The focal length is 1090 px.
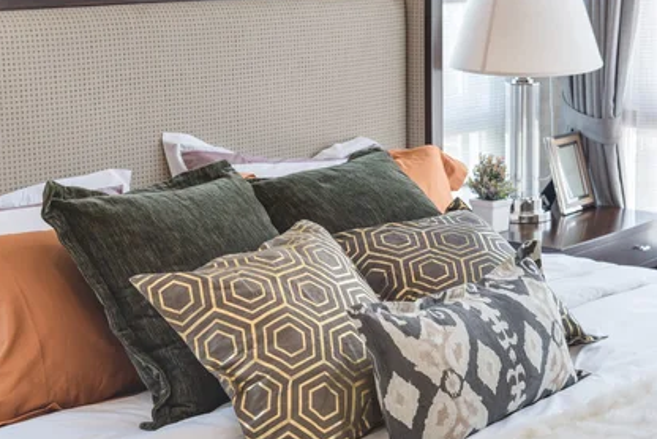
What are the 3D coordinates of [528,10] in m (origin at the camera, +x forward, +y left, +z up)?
(3.14, -0.57, 0.60)

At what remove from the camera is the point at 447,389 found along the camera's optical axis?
181 cm

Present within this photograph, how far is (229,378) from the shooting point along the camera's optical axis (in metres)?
1.84

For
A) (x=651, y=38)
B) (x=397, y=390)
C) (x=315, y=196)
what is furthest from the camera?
(x=651, y=38)

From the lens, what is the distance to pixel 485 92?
3.91 metres

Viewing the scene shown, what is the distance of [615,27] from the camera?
3673 mm

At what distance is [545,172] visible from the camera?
4.13 meters

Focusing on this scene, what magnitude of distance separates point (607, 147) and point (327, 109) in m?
1.15

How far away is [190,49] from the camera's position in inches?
110

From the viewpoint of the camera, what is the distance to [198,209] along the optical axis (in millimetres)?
2163

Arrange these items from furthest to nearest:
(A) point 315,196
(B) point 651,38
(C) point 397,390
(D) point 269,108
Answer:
(B) point 651,38
(D) point 269,108
(A) point 315,196
(C) point 397,390

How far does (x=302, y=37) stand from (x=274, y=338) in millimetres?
1380

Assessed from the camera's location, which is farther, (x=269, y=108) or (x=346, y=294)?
(x=269, y=108)

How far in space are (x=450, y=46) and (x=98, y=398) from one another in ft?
6.91

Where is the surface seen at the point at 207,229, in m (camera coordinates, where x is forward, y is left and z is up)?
(2.13, 0.23, -0.02)

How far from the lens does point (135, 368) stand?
2090 millimetres

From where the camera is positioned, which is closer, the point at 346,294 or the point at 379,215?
the point at 346,294

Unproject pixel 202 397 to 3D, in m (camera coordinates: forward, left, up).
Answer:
(1.97, 0.23, -0.32)

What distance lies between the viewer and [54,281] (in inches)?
81.1

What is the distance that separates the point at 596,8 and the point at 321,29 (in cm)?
115

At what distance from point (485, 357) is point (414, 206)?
0.71m

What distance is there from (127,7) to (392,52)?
93cm

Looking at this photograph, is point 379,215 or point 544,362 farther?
point 379,215
